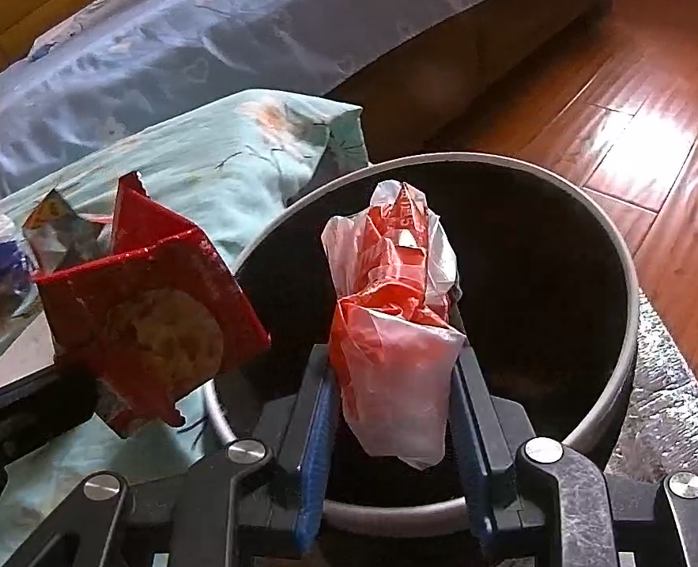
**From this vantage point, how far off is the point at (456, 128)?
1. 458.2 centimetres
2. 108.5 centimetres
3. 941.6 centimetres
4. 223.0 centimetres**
2.

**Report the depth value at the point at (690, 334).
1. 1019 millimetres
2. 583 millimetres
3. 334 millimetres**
2.

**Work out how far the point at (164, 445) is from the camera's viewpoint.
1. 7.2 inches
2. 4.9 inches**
1.

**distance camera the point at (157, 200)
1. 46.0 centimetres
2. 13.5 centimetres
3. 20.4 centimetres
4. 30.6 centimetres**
4.

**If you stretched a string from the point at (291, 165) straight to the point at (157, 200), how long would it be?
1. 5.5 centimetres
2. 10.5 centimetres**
2.

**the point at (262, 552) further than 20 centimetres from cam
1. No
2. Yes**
1.

